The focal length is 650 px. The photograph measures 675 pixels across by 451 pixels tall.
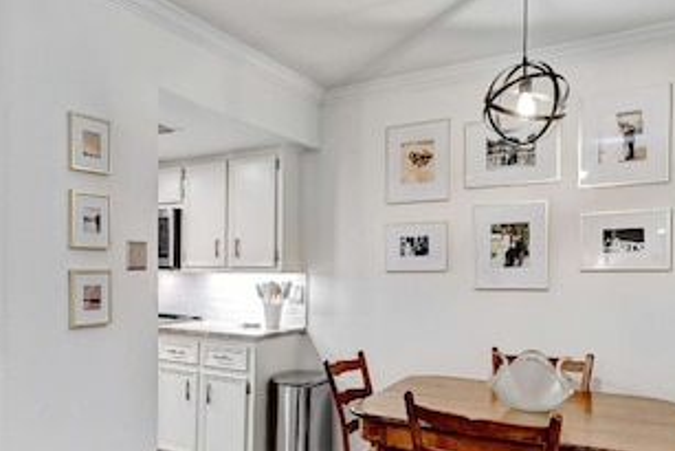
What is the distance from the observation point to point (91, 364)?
2.42 m

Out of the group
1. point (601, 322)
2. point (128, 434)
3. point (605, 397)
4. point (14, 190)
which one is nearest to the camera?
point (14, 190)

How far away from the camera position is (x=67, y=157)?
2.35 m

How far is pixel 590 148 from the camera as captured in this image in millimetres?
3783

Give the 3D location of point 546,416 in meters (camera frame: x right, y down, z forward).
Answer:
(0.81, 0.77, 2.72)

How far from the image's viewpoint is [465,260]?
13.2 ft

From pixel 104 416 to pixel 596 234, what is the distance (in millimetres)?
2691

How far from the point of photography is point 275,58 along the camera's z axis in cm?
376

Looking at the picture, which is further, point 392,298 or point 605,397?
point 392,298

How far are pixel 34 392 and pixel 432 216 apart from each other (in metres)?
2.64

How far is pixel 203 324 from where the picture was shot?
4541mm

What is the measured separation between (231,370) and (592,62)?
103 inches

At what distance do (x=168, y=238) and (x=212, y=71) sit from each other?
1.70 m

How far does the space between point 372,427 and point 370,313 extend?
1.65 m

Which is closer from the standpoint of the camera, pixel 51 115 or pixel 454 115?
pixel 51 115

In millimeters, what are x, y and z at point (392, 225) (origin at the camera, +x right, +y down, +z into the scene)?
(314, 14, 4222)

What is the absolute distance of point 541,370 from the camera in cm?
277

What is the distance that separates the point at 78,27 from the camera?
246cm

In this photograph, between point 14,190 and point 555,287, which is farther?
point 555,287

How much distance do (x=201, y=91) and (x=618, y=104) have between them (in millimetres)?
2149

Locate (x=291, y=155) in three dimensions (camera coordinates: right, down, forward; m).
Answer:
(-0.33, -0.45, 4.37)

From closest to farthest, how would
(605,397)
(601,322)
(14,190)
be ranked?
(14,190)
(605,397)
(601,322)

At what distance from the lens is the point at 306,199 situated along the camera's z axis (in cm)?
451
